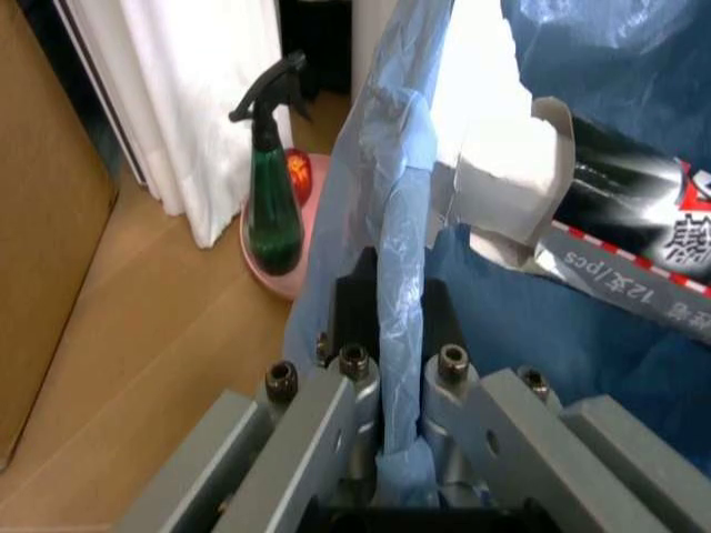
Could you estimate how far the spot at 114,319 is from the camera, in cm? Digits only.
48.9
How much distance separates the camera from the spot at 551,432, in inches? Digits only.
2.5
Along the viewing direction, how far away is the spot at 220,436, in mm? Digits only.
74
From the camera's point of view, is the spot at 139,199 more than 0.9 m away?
Nope
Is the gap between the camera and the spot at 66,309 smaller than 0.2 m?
Nope
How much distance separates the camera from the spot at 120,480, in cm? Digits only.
40.7
